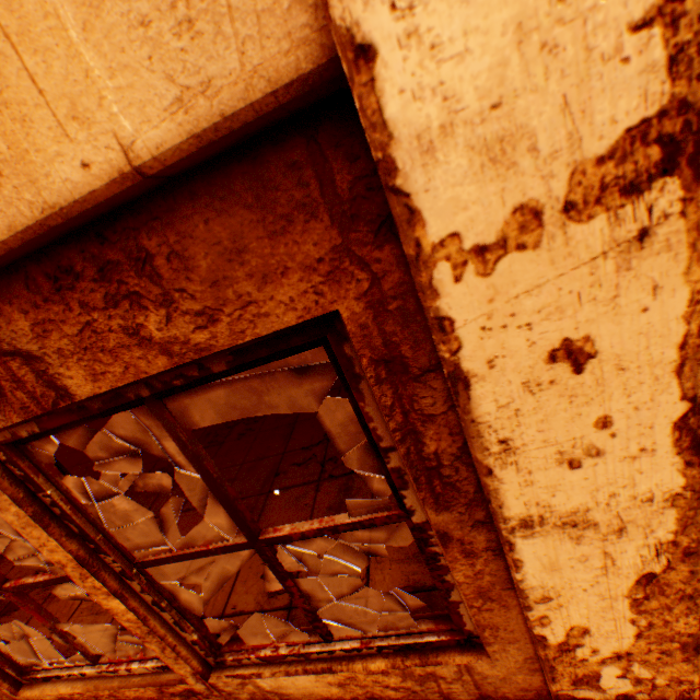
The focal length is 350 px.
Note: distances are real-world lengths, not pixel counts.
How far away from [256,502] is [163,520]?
3.89ft

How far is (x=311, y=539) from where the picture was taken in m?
2.79

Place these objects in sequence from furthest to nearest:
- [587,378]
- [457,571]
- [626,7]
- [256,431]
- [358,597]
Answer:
1. [256,431]
2. [358,597]
3. [457,571]
4. [587,378]
5. [626,7]

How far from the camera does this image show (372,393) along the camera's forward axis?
0.96 m

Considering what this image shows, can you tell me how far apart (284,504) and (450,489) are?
263 centimetres

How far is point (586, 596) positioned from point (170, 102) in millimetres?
1344

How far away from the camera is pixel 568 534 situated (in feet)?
2.52

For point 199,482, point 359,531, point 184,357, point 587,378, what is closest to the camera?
point 587,378

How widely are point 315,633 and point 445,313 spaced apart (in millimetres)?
1774

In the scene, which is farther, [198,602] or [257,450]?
[257,450]

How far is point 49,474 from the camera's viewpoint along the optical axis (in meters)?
1.29

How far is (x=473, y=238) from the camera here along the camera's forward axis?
520mm

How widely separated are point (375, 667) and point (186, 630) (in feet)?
2.92

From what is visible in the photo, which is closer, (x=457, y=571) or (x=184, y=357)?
(x=184, y=357)

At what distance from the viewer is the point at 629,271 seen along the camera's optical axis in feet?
1.70

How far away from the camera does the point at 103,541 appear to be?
1409 mm

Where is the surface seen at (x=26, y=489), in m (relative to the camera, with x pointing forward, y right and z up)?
(1.27, -1.18, -0.51)

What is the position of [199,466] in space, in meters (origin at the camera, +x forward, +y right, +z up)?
(1.19, -0.51, -0.40)

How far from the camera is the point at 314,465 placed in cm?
359

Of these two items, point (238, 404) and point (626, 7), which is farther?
point (238, 404)

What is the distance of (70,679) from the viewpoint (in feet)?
6.62

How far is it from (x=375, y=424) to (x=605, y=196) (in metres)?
0.73

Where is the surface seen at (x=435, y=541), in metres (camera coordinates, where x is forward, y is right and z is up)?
(1.20, 0.29, -0.66)
